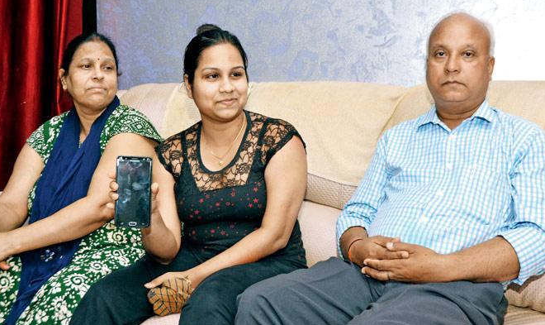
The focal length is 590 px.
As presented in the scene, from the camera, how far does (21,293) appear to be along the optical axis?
174 centimetres

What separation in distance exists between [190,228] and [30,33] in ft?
4.90

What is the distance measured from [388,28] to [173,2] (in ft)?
3.55

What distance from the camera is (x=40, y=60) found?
2.70 meters

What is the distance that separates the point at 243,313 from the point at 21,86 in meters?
1.87

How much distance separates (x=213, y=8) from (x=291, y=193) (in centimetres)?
123

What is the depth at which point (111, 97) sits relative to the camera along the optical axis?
199cm

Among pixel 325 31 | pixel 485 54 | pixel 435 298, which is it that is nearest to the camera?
pixel 435 298

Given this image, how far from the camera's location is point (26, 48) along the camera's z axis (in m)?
2.67

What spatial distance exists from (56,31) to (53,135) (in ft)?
3.02

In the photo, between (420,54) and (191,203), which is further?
(420,54)

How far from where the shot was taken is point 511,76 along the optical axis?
1.92 metres

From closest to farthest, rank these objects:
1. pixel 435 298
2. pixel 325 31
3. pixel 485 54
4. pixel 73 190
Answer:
pixel 435 298 → pixel 485 54 → pixel 73 190 → pixel 325 31

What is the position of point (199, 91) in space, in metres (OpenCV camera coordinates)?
(-0.21, -0.21, 1.71)

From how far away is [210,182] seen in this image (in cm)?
169

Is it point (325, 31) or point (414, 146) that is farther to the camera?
point (325, 31)

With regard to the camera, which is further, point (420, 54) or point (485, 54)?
point (420, 54)

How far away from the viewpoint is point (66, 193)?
1.87 metres

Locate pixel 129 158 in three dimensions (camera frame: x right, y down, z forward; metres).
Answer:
(-0.34, -0.01, 1.41)

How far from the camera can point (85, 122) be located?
201 centimetres

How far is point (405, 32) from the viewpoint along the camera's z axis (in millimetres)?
2067

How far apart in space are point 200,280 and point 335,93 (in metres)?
0.78

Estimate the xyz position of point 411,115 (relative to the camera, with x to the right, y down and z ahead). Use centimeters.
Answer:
(42, -14, 178)
